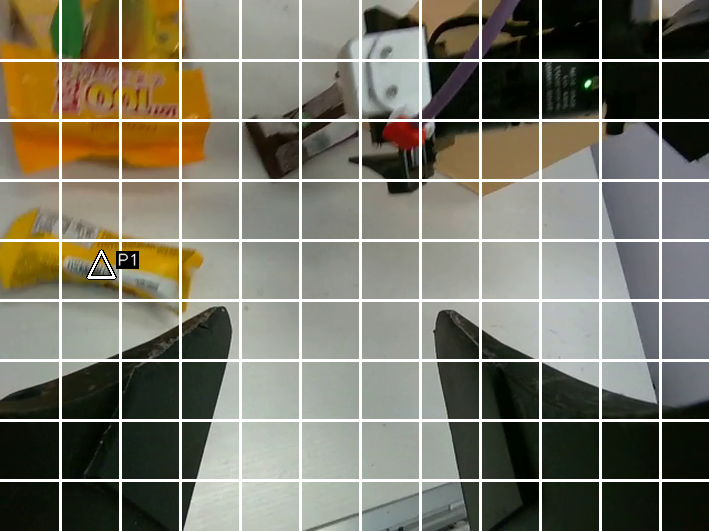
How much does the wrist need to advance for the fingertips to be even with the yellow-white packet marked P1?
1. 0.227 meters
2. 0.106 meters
2

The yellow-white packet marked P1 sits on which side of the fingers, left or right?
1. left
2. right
1

